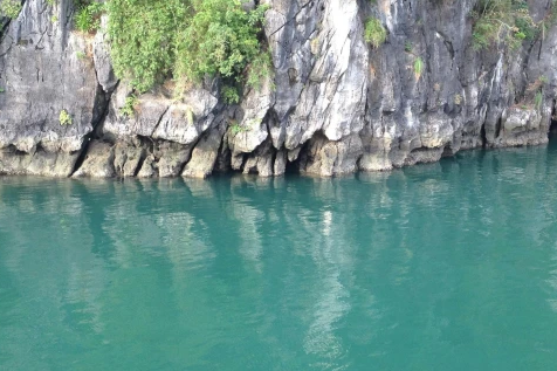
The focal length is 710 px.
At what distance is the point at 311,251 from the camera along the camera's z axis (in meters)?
16.5

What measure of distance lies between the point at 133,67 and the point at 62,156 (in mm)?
3877

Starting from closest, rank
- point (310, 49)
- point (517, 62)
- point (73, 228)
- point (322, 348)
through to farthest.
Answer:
point (322, 348)
point (73, 228)
point (310, 49)
point (517, 62)

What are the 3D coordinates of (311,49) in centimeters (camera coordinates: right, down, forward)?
(100, -407, 2104)

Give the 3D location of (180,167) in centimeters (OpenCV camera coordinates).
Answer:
(-311, -56, 2258)

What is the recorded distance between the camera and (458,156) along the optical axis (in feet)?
85.7

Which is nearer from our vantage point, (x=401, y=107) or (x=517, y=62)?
(x=401, y=107)

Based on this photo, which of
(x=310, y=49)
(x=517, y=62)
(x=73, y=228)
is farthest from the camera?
(x=517, y=62)

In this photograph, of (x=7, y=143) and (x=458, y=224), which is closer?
(x=458, y=224)

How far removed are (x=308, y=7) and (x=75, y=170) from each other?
8.85 metres

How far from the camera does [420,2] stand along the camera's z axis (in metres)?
22.8

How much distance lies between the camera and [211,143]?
22.2 meters

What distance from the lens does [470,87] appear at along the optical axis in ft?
82.1

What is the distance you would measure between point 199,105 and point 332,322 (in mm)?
9835

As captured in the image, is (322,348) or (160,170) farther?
(160,170)

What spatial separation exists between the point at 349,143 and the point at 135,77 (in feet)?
22.7

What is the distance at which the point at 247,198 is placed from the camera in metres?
20.6

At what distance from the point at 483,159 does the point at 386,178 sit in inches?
202

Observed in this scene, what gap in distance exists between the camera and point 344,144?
22.3 meters

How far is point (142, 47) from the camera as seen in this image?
67.2ft

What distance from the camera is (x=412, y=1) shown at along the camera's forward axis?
22.4 metres

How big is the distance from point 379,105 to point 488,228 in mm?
5931

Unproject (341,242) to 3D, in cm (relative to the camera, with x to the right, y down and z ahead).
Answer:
(149, 136, 1698)
